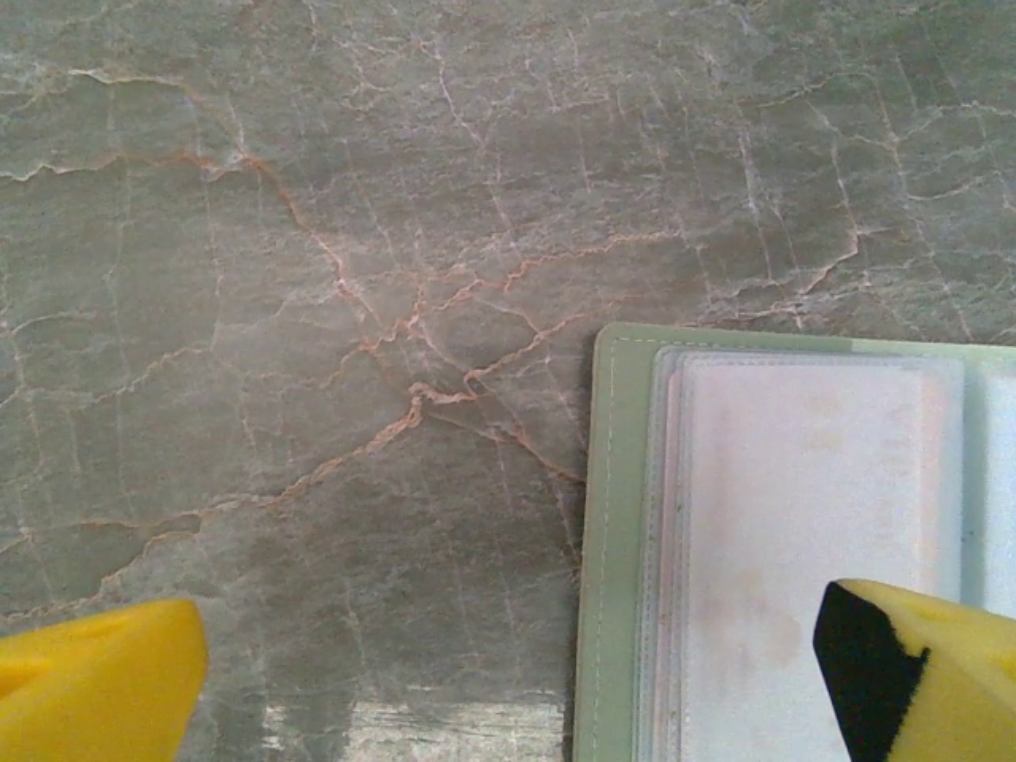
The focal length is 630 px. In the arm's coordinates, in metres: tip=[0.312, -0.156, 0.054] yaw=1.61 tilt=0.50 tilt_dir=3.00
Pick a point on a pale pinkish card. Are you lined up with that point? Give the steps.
Pale pinkish card: at (792, 526)
Spot straight below the gripper: (491, 548)
Gap right in the image ≈ 0.066 m
Gap up in the image ≈ 0.003 m
Image right, in the arm's axes = (cos(yaw), sin(yaw)) = (cos(1.61), sin(1.61)) = (-0.039, 0.999)
Image up, in the arm's axes = (-sin(yaw), cos(yaw)) = (-0.999, -0.039)
Move = gap right × image right + gap up × image up = 0.066 × (-0.039, 0.999) + 0.003 × (-0.999, -0.039) = (-0.006, 0.066) m
Target = tip + move = (0.312, -0.156) + (-0.006, 0.066) = (0.306, -0.090) m
Length of the move = √((-0.006)² + 0.066²) = 0.066 m
Lined up (within 0.02 m)? 0.066 ≥ 0.02, so no
